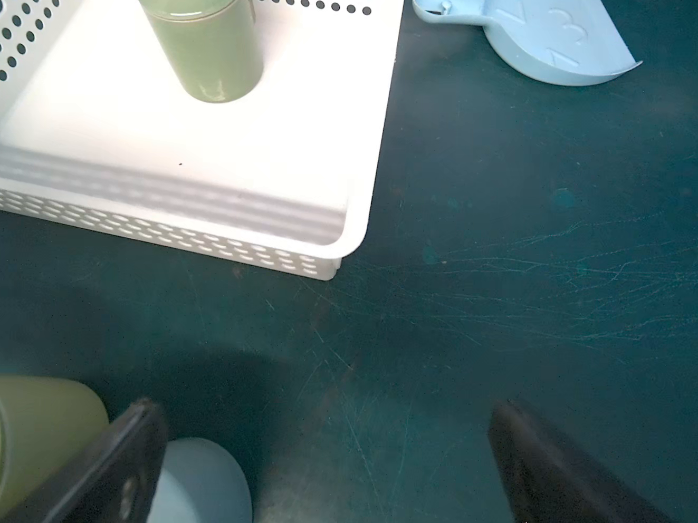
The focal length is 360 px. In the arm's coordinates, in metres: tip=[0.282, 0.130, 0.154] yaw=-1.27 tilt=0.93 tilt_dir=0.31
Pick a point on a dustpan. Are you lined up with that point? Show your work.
Dustpan: pixel (540, 12)
Going straight down, the gripper lands at: (331, 425)
Error right in the picture ≈ 0.214 m
Error up in the picture ≈ 0.344 m
Picture right, in the arm's axes = (cos(yaw), sin(yaw)) = (cos(-1.27), sin(-1.27)) = (0.296, -0.955)
Picture up, in the arm's axes = (-sin(yaw), cos(yaw)) = (0.955, 0.296)
Move = error right × picture right + error up × picture up = 0.214 × (0.296, -0.955) + 0.344 × (0.955, 0.296) = (0.392, -0.103) m
Goal = tip + move = (0.282, 0.130) + (0.392, -0.103) = (0.674, 0.027) m
Length of the move = √(0.392² + (-0.103)²) = 0.405 m
Lined up (within 0.02 m)? 0.405 ≥ 0.02, so no
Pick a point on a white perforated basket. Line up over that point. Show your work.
White perforated basket: pixel (58, 127)
Going straight down, the gripper lands at: (331, 425)
Error right in the picture ≈ -0.237 m
Error up in the picture ≈ 0.215 m
Picture right, in the arm's axes = (cos(yaw), sin(yaw)) = (cos(-1.27), sin(-1.27)) = (0.296, -0.955)
Picture up, in the arm's axes = (-sin(yaw), cos(yaw)) = (0.955, 0.296)
Move = error right × picture right + error up × picture up = -0.237 × (0.296, -0.955) + 0.215 × (0.955, 0.296) = (0.135, 0.290) m
Goal = tip + move = (0.282, 0.130) + (0.135, 0.290) = (0.417, 0.420) m
Length of the move = √(0.135² + 0.290²) = 0.320 m
Lined up to begin with (within 0.02 m)? 0.320 ≥ 0.02, so no
